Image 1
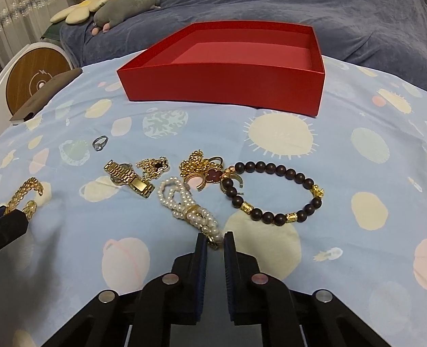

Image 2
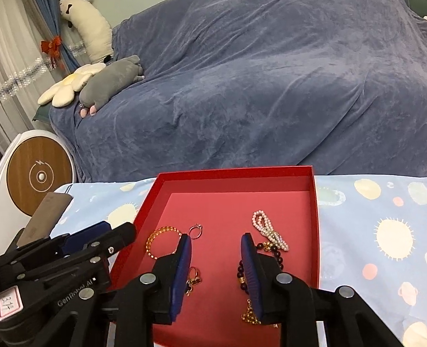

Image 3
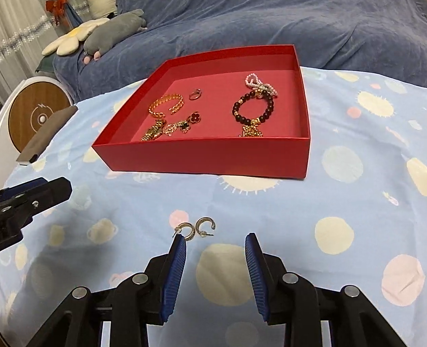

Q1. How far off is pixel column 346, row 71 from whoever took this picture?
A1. I'd estimate 29.8 cm.

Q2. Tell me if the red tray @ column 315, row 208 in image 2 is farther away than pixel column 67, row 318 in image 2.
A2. Yes

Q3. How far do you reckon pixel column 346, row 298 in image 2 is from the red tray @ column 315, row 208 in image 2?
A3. That's roughly 16.9 cm.

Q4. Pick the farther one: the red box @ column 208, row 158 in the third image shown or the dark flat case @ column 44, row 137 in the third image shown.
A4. I think the dark flat case.

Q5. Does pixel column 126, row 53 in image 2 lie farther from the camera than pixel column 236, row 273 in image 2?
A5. Yes

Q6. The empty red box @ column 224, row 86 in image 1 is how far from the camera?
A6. Around 20.1 cm.

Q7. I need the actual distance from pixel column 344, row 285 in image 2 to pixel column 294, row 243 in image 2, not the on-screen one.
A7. It's about 8.4 cm.

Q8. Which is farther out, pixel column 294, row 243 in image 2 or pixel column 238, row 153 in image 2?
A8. It would be pixel column 238, row 153 in image 2.

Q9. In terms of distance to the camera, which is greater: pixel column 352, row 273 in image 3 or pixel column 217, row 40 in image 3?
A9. pixel column 217, row 40 in image 3

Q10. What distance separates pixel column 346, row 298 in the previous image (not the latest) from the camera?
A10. That's 5.8 cm.

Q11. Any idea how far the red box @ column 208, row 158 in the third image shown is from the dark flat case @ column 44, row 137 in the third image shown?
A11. Just about 49.4 cm.

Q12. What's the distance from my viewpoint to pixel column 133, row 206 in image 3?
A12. Roughly 21.1 cm.

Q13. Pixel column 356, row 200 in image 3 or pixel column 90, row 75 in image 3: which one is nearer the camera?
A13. The closer one is pixel column 356, row 200 in image 3.

